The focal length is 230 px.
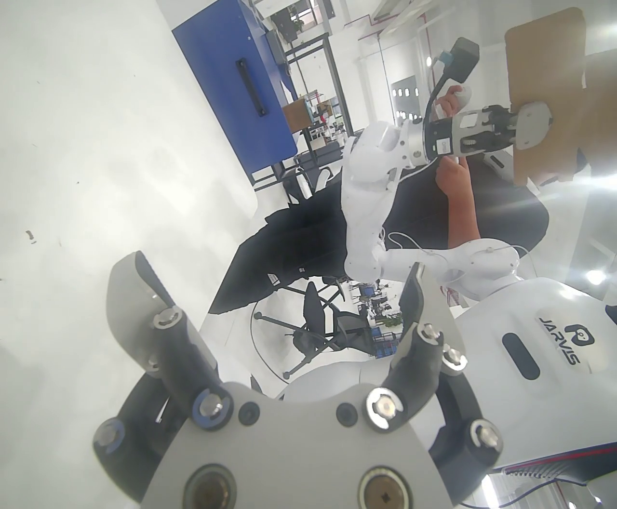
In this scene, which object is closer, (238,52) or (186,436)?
(186,436)

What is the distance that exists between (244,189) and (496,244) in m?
0.617

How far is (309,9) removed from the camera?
5.193 metres

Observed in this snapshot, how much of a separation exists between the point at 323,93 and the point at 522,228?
592.1 centimetres

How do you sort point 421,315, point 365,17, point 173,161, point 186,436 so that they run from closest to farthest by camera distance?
point 186,436, point 421,315, point 173,161, point 365,17

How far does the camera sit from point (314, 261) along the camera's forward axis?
2.900 ft

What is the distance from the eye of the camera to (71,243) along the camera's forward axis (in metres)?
0.208

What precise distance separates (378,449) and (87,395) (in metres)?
0.254

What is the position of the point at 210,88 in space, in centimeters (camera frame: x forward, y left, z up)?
(58.1, 23.2, 43.2)

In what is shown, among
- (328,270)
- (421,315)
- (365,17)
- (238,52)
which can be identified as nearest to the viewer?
(421,315)

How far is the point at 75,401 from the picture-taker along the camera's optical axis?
175 mm

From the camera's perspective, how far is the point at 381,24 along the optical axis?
551.4cm

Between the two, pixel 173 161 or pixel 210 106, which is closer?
pixel 173 161

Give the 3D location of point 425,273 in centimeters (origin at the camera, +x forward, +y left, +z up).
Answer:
(11.4, -6.3, -0.9)

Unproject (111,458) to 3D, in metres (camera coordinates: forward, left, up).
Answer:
(0.052, 0.047, -0.051)

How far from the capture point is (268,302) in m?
2.060

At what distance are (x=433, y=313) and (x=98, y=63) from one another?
0.469 meters

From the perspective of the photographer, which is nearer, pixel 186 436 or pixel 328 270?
pixel 186 436

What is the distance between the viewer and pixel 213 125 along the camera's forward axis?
22.01 inches

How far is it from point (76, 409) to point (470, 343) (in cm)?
49.6

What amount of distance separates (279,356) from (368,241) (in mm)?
1654

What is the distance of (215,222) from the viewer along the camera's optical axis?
45.5 centimetres

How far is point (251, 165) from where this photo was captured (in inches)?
27.74
